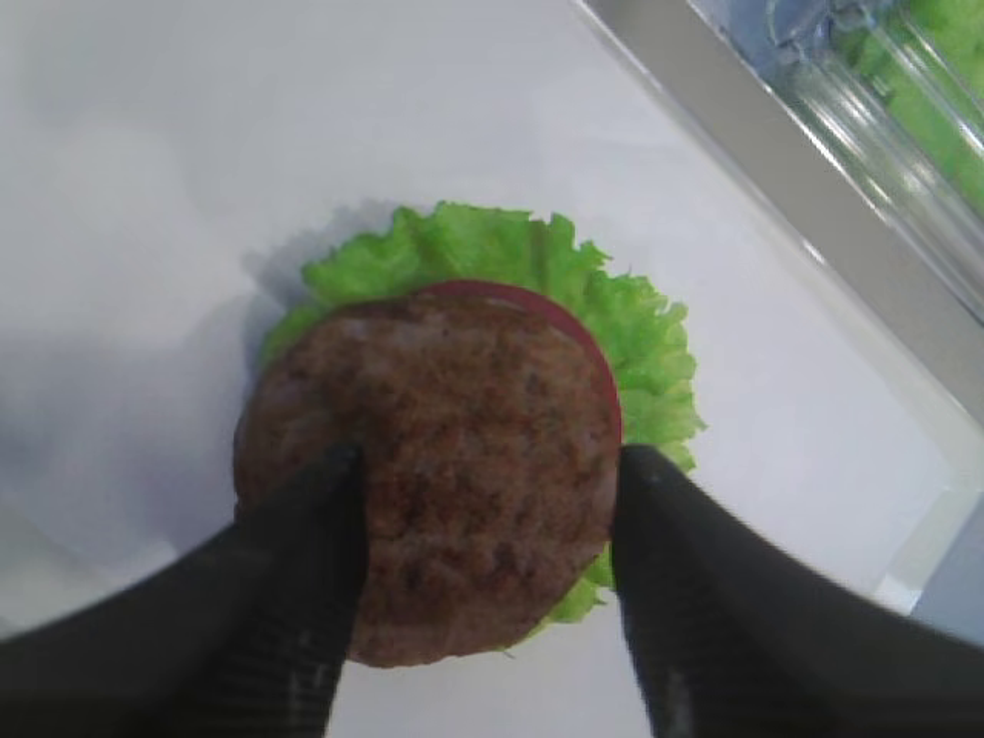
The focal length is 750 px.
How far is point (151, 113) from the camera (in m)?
0.188
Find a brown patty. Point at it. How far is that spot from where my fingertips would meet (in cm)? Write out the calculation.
Where the fingertips would meet: pixel (493, 499), depth ≈ 12.2 cm
Brown patty: pixel (472, 406), depth ≈ 15.4 cm
Ahead = object depth - fingertip depth = 15.4 - 12.2 = 3.2 cm
Right of the fingertips ≈ -0.4 cm
Down from the fingertips ≈ -1.3 cm
Straight-line distance = sqrt(ahead^2 + right^2 + down^2) = sqrt(3.2^2 + (-0.4)^2 + (-1.3)^2) = 3.5 cm
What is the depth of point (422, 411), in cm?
15.1
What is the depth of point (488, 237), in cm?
18.8
